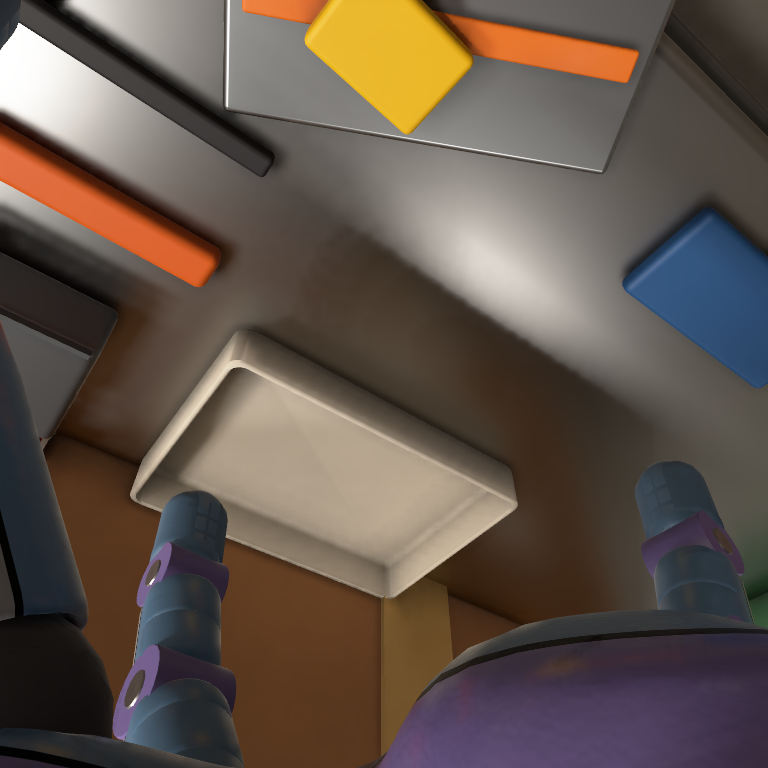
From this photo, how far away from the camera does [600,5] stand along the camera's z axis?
12.91 inches

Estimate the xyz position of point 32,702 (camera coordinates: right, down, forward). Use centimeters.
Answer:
(-2.7, 2.5, 5.2)

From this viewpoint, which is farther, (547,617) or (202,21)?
(547,617)

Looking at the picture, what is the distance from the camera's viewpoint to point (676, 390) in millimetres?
507

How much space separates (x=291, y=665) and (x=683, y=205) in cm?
43.4

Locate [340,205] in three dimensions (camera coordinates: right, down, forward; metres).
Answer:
(-0.026, -0.109, 0.406)

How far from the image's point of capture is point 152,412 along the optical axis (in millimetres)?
520

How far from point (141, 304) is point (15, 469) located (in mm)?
417

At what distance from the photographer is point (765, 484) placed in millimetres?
580

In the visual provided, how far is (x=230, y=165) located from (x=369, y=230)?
0.091 metres

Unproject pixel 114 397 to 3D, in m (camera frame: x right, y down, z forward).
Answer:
(-0.206, 0.010, 0.510)

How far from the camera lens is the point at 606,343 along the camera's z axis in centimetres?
47.7

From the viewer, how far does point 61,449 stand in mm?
521

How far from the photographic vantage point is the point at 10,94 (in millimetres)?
362

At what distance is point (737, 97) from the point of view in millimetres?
423

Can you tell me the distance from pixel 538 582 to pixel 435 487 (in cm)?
19.2

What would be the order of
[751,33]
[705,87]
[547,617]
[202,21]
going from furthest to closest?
[751,33] → [547,617] → [705,87] → [202,21]

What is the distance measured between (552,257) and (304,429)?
0.753 ft

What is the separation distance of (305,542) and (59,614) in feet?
1.827

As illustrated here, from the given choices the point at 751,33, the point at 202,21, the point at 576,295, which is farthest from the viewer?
the point at 751,33

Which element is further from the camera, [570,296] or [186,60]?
[570,296]

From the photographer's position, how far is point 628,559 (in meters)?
0.654

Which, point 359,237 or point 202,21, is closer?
point 202,21
